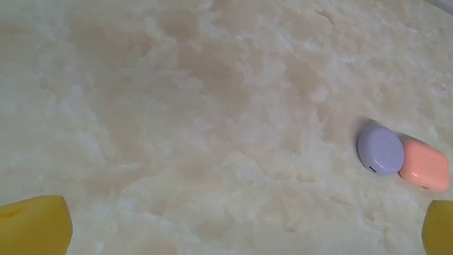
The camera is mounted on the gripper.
If a pan meant to centre the pale salmon-pink charging case at x=425, y=167 went the wrong way, which edge of the view would the pale salmon-pink charging case at x=425, y=167 drift toward, left or right?

Right.

Which way should I slide the picture under the crop box to centre the purple round case at x=379, y=146, left or right?

Left.

